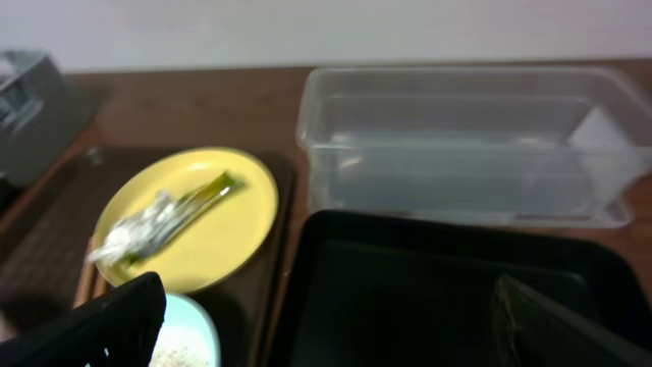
(1) How far away from the viewer does the point at (542, 177) sit, in cm? Leave out the unit.
Solution: 30
(2) Depth estimate for the point at (602, 228), please. Measure in cm. Leave out the unit.
Solution: 33
(3) Which one is more distant from the lens: the point at (272, 154) or the point at (318, 278)?
Solution: point at (272, 154)
(4) If I'm looking through this camera, how far away is the point at (315, 264), in cm? Leave out the unit.
Solution: 32
(5) Is the point at (605, 82) in excess of 17 cm from the lens?
Solution: Yes.
(6) How far into the scene is the point at (432, 185), counting from the camera, in cm? Leave out the unit.
Solution: 31
